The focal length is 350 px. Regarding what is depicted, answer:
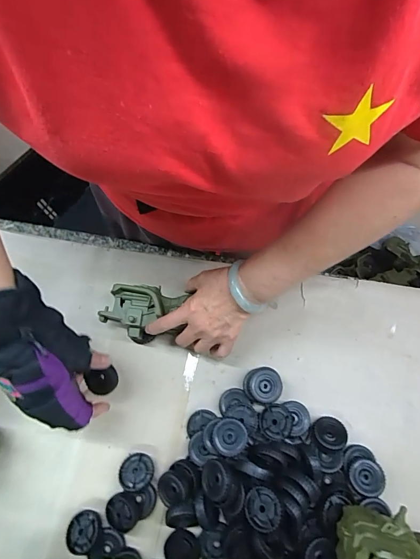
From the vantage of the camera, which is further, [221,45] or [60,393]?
[60,393]

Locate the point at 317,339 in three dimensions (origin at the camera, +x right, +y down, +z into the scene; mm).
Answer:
(160, 89, 520)

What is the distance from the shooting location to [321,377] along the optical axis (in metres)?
0.50

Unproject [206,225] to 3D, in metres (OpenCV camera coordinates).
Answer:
(-0.004, -0.061, 0.401)

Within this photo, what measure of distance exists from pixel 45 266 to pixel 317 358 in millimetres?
442

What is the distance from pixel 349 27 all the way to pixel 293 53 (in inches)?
1.02

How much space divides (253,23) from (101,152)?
104 mm

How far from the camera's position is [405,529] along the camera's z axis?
1.221 ft

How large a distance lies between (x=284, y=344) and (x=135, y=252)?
27.7 cm

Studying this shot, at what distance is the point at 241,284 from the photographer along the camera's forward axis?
408 millimetres

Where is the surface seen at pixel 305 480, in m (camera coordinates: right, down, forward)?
(0.112, 0.234, 0.410)

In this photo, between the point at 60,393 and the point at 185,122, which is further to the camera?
the point at 60,393

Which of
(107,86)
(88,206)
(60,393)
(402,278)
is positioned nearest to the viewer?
(107,86)

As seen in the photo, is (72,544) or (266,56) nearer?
(266,56)

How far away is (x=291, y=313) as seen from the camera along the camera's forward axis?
53.3cm

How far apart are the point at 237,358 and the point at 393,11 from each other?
439 mm

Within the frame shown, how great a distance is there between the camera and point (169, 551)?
1.438 ft

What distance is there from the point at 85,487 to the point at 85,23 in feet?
1.68

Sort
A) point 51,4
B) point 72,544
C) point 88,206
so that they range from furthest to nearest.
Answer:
1. point 88,206
2. point 72,544
3. point 51,4

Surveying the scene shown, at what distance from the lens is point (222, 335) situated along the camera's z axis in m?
0.44

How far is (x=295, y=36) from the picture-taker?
0.532 ft

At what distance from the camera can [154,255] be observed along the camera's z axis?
22.81 inches

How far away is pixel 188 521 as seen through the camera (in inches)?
17.32
